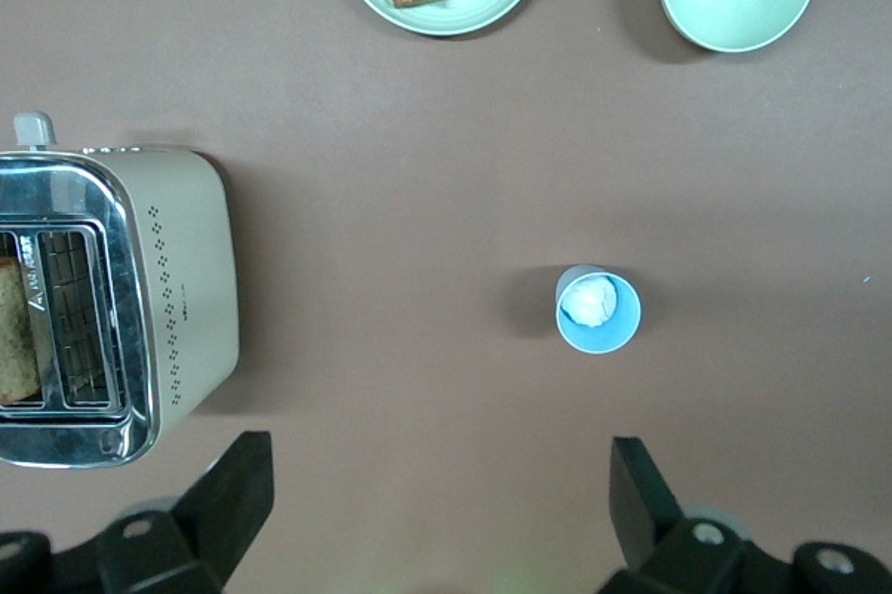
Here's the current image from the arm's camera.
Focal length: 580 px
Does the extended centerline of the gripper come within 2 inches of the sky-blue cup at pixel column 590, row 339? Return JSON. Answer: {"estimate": false}
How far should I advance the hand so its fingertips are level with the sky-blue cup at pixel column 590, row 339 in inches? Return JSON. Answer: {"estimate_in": 15.0}
